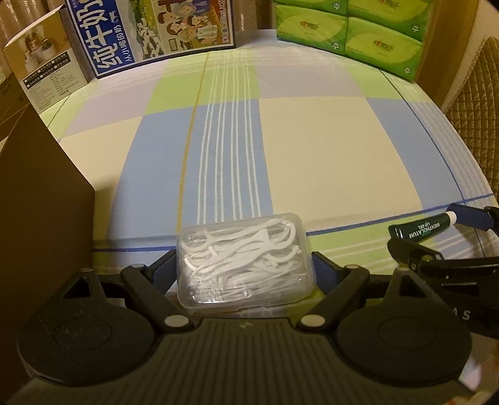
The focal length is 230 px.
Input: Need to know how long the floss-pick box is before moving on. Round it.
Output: 8 cm
